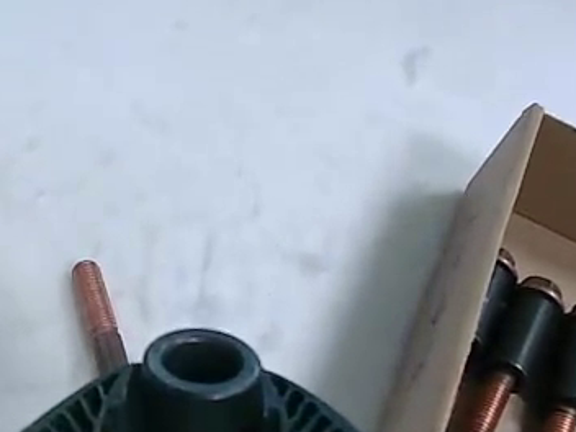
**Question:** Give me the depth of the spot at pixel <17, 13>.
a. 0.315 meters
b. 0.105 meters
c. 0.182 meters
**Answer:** a

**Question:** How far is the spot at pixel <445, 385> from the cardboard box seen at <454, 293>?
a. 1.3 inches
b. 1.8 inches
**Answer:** b

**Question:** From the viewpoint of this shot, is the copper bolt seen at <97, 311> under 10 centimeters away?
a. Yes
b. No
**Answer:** b

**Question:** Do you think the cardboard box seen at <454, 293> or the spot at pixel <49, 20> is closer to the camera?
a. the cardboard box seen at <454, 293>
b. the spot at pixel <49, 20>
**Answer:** a

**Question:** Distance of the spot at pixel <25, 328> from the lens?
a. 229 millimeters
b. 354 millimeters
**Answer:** a

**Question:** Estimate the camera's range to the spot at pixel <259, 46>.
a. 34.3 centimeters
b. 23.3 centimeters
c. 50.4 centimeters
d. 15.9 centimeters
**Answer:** a

